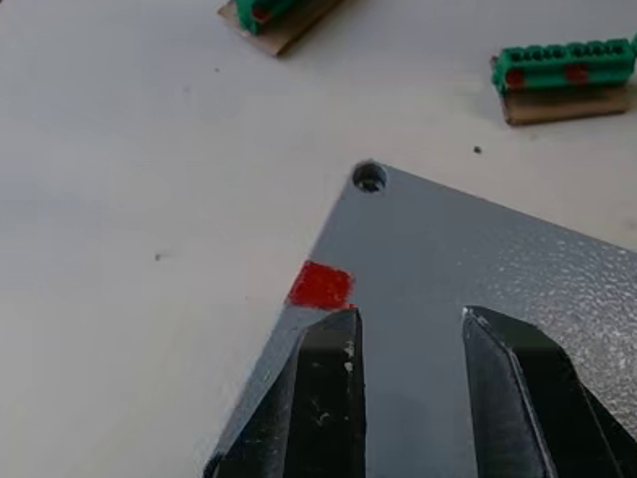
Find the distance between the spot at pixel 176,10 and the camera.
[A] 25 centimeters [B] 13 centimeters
A

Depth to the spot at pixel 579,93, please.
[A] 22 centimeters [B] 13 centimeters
A

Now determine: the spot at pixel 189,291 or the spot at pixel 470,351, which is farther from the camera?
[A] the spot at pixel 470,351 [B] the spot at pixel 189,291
B

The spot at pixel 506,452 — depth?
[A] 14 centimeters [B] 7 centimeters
B

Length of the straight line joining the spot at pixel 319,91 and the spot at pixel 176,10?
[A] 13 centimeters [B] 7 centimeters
B

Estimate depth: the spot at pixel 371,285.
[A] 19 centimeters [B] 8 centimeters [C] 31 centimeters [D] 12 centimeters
D

